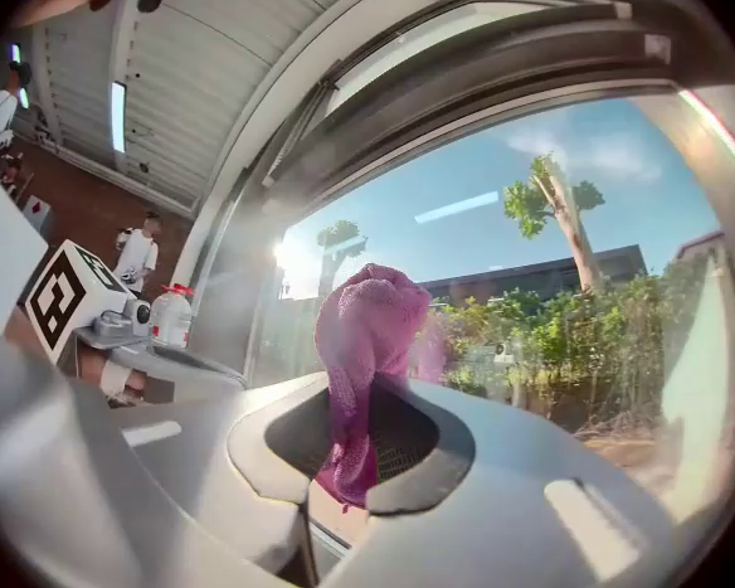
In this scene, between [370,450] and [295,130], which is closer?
[370,450]

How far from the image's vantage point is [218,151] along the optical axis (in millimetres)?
1735

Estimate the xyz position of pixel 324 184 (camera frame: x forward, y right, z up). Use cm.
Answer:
(36.0, -9.1, 23.1)

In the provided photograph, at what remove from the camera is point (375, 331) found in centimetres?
9.7

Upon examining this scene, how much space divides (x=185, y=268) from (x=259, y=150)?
176.1 centimetres

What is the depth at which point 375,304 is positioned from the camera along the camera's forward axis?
0.320 feet

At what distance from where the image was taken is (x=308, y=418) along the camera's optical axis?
76 millimetres

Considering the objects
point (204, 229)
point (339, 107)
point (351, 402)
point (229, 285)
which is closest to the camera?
point (351, 402)

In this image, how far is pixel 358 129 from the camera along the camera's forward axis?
25.0 cm

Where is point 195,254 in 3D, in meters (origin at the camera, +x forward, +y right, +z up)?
(1.994, -2.308, 0.497)

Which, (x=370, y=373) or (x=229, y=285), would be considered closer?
(x=370, y=373)

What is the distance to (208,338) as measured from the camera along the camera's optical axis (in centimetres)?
34.3

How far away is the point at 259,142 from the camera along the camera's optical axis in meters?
1.55

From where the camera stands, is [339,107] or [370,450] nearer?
[370,450]

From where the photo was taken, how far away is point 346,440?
0.291 ft

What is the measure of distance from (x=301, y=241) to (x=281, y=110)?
1.91 meters

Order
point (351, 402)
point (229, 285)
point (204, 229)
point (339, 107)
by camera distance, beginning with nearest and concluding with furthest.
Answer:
point (351, 402)
point (339, 107)
point (229, 285)
point (204, 229)

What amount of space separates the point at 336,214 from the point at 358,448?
0.39 m

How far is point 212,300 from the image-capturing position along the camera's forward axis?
1.159ft

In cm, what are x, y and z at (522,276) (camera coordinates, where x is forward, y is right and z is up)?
(18.6, 17.9, 1.8)

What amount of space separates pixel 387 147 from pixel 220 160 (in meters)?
2.86

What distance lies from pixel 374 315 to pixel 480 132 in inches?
12.81

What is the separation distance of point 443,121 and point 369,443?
37.3 cm
